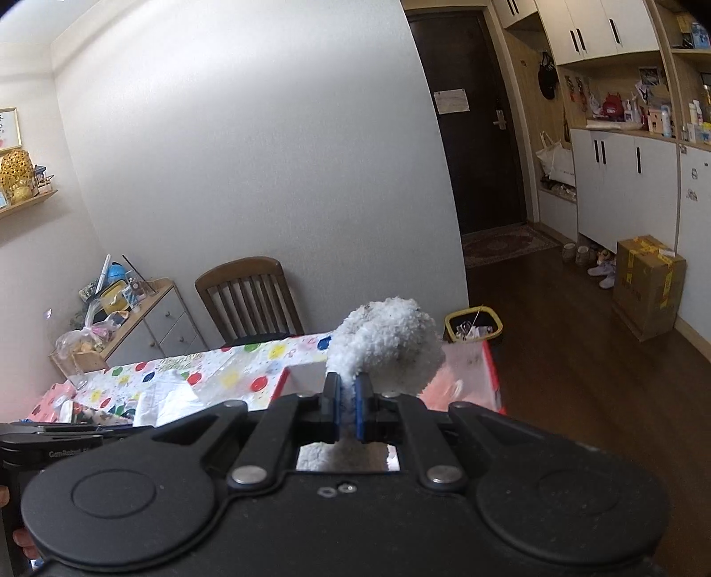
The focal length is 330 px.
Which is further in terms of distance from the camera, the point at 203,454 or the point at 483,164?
the point at 483,164

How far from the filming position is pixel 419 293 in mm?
1426

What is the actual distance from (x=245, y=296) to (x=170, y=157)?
2.295ft

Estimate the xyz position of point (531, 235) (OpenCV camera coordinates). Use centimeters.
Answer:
(161.7, -58.7, 256.6)

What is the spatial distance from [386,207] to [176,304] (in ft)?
3.360

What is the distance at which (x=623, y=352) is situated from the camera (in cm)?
120.6

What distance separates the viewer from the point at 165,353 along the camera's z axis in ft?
3.993

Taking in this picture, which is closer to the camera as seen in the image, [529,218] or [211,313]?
[211,313]

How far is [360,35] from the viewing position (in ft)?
3.056

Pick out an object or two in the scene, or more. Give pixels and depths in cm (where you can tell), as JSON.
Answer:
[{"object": "fluffy white cloth", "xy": [387, 351], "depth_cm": 14.3}, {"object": "cardboard box", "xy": [649, 289]}]

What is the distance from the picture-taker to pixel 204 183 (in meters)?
1.202

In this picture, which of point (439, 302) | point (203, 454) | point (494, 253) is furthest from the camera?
point (494, 253)

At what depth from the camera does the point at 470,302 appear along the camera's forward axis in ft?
6.542

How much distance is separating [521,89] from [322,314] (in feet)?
8.212

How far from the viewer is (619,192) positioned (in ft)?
4.581

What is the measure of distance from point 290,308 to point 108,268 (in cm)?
90.8

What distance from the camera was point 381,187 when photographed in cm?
121.9

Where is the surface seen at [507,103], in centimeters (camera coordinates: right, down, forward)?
(140.5, -176.1, 229.7)
